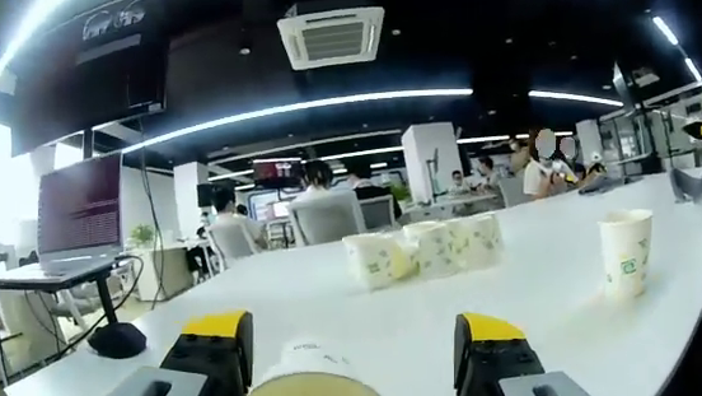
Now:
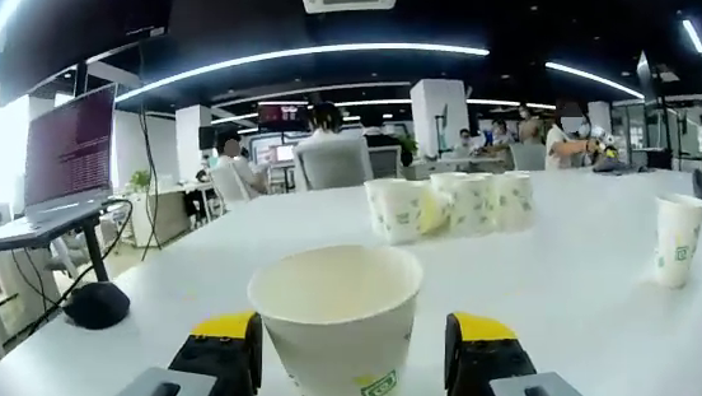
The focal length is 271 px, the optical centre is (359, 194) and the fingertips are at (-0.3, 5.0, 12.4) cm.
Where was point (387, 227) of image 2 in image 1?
[361, 275]
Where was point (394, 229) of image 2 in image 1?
[368, 278]
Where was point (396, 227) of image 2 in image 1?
[368, 276]
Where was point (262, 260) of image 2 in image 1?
[259, 309]
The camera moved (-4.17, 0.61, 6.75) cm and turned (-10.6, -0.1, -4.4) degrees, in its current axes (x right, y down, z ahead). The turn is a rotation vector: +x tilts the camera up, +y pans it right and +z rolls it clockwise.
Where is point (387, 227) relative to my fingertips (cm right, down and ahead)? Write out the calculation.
Match in image 1: (361, 275)
Lens distortion: small
Corrected for the turn = (361, 275) rotated by (10.6, 0.1, 4.4) degrees = (357, 223)
Parallax in x = 357 - 387 = -30 px
Pixels from centre = 357 - 359 = -2 px
Depth = (focal length * move right - pixels from centre * move ahead) / parallax = (271 * (-4.17) - (-2) * 6.75) / (-30) = (-1130.07 - (-13.5)) / (-30) = -1116.57 / (-30) = 37.2 cm
Right of the camera = (x - centre x) * depth / focal length = (387 - 359) * 37.2 / 271 = 3.8 cm
Down from the camera = (y - centre y) * depth / focal length = (227 - 194) * 37.2 / 271 = 4.5 cm
Offset = (right, down, depth) - fingertips = (3.8, 4.5, 37.2) - (-0.3, 5.0, 12.4) = (4.1, -0.5, 24.8) cm
Is that point where the fingertips would close? no
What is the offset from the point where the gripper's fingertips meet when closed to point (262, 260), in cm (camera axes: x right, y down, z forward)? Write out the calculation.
Match in image 1: (259, 309)
Lens distortion: too large to triangulate
Depth by eye ≈ 35.4 cm
Right of the camera ≈ -13.6 cm
Down from the camera ≈ 9.2 cm
Offset = (right, down, depth) - fingertips = (-13.6, 9.2, 35.4) - (-0.3, 5.0, 12.4) = (-13.3, 4.2, 23.0) cm
Is that point where the fingertips would close? no
